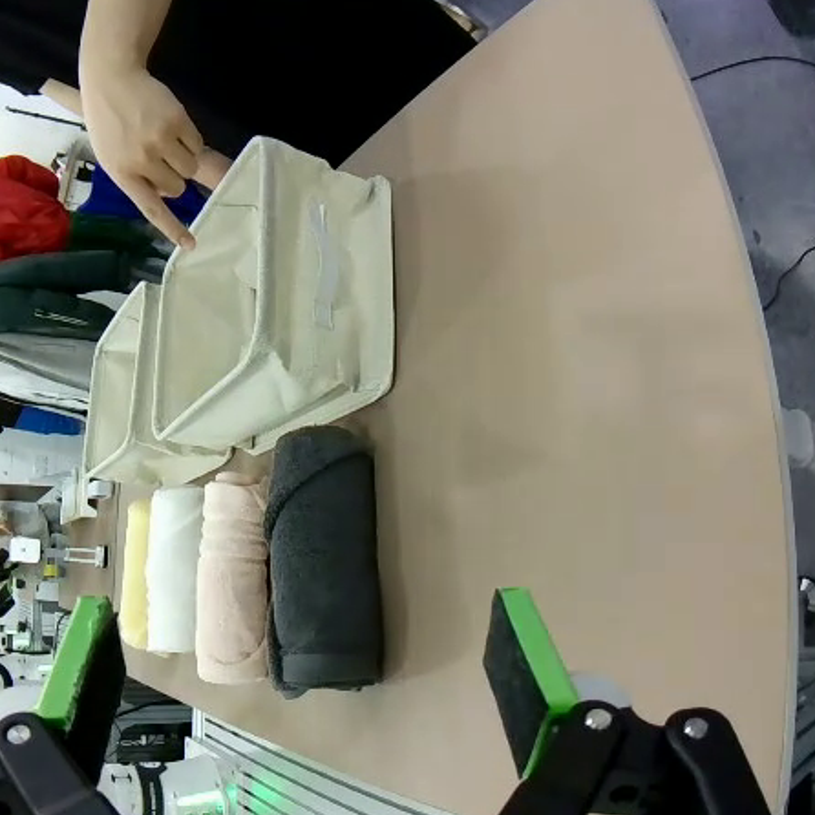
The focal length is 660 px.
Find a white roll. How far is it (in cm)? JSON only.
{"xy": [174, 530], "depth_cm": 78.9}
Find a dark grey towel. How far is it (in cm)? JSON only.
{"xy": [320, 508], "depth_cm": 50.0}
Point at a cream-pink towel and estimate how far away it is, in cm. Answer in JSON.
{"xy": [231, 572], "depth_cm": 64.0}
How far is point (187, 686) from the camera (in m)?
0.860
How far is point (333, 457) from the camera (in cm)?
50.9
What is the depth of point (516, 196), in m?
0.440
